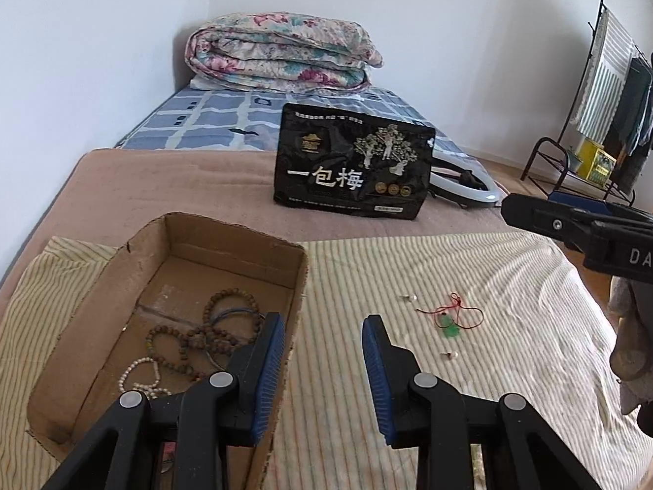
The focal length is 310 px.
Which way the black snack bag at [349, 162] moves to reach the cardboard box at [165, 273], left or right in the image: left.
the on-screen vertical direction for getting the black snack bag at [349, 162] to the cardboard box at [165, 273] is down
